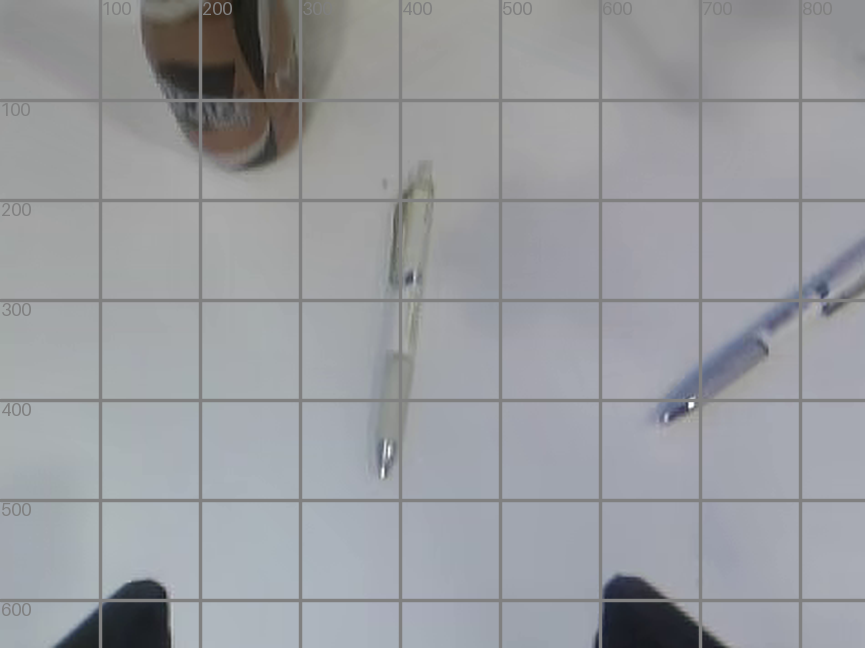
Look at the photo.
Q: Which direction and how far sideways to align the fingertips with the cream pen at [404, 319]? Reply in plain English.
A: Seen from the wrist camera, the cream pen at [404, 319] is offset from the fingertips by 0.013 meters right.
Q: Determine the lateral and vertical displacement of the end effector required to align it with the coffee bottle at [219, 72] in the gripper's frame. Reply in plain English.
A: The horizontal and vertical correction to target the coffee bottle at [219, 72] is 0.058 meters left and 0.069 meters up.
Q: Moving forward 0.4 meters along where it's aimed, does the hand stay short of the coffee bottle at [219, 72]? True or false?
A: False.
